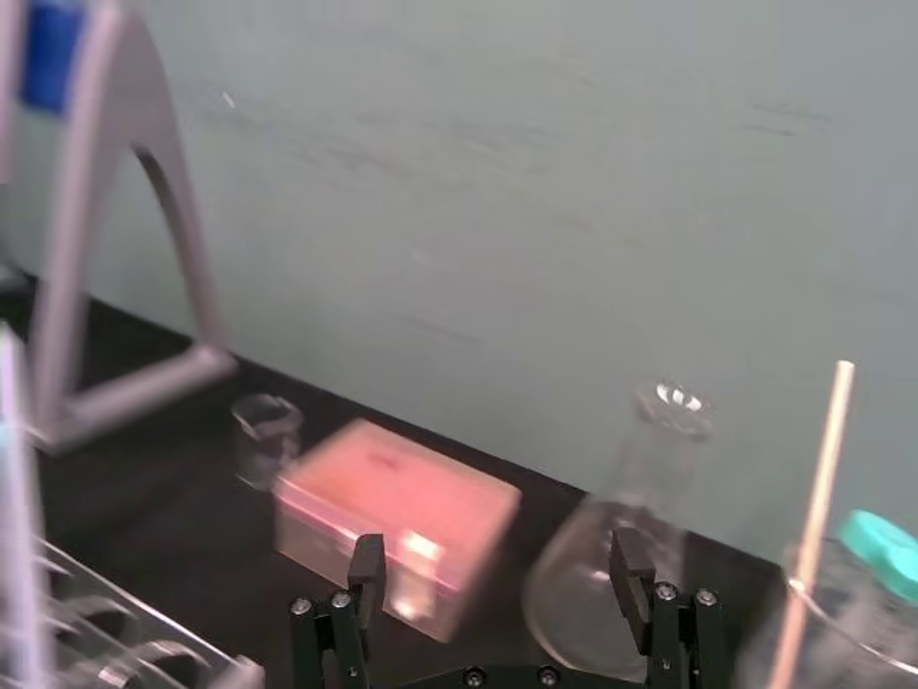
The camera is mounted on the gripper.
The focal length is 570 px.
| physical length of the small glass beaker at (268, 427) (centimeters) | 6.3 |
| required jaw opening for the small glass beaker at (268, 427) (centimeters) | 3.9 |
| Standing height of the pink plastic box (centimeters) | 5.4 |
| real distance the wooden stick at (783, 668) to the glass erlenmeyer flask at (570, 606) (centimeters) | 10.4 |
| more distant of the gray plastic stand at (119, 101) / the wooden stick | gray plastic stand |
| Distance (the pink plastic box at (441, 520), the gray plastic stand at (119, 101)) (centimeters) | 31.5 |
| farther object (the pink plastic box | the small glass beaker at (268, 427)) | small glass beaker |
